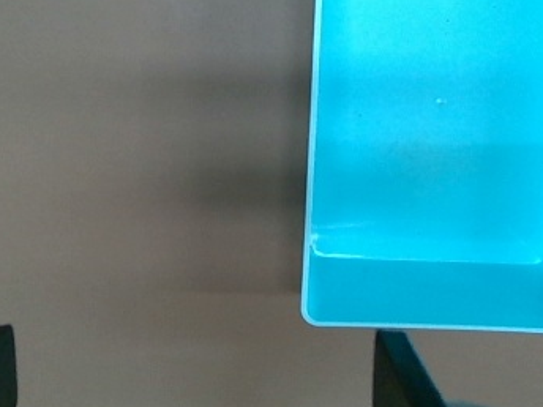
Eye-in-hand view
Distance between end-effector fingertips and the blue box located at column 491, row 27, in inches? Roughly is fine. 17 inches
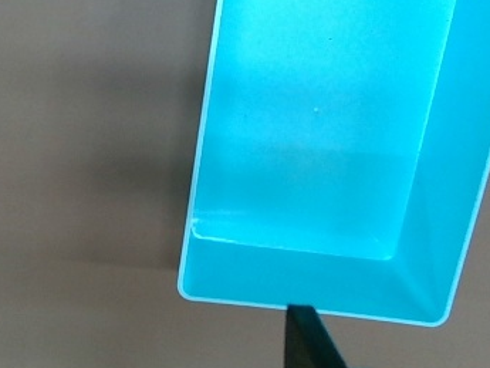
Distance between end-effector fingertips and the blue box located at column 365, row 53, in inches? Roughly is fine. 17 inches
